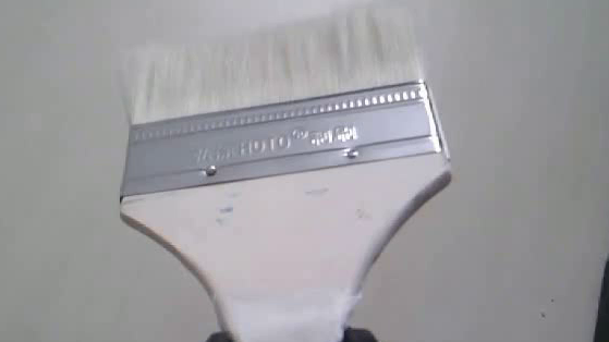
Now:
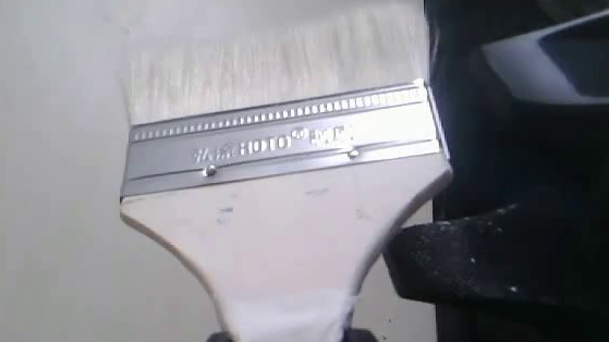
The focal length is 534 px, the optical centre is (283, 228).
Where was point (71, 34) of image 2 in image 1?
out of view
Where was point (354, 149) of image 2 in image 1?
moved
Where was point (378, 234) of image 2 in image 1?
moved
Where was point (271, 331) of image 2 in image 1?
moved
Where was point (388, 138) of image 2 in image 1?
moved
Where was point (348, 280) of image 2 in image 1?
moved
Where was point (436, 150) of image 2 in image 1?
moved
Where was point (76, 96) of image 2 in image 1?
[302, 10]
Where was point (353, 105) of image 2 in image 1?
moved
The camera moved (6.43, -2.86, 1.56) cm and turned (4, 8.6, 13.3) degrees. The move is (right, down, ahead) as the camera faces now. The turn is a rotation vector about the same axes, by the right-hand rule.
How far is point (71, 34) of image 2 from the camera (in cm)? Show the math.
Match in image 1: out of view, so can't triangulate
Estimated depth ≈ 37.8 cm
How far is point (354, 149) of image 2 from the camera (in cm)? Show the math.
Match in image 1: it moved, so can't triangulate
Estimated depth ≈ 13.4 cm
